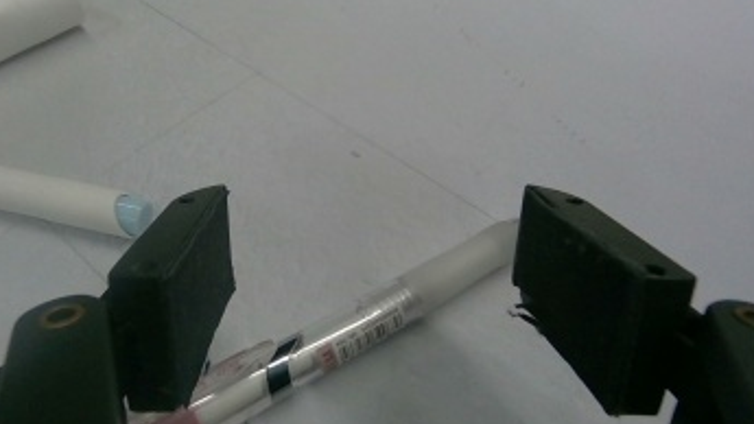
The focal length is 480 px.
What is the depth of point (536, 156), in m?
0.172
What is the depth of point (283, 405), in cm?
11.2
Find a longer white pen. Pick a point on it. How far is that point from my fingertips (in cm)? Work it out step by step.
Where the fingertips would meet: at (368, 219), depth ~ 11.2 cm
Longer white pen: at (92, 208), depth ~ 13.1 cm
Forward = object depth - fingertip depth = 13.1 - 11.2 = 1.9 cm
Right of the fingertips ~ -7.5 cm
Down from the fingertips ~ -0.2 cm
Total distance = sqrt(forward**2 + right**2 + down**2) = sqrt(1.9**2 + (-7.5)**2 + (-0.2)**2) = 7.7 cm
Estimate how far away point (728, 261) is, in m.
0.150
